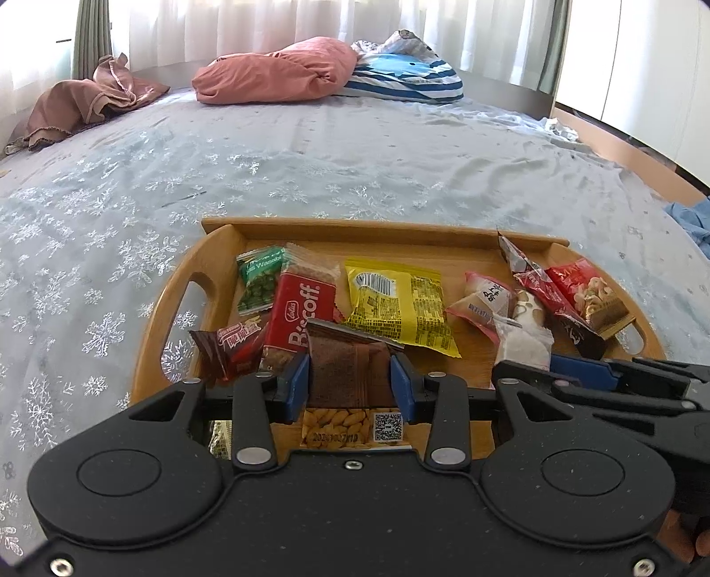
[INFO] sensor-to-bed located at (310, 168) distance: 42 cm
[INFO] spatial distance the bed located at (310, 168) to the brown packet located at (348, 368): 34 cm
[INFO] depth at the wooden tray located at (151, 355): 14 cm
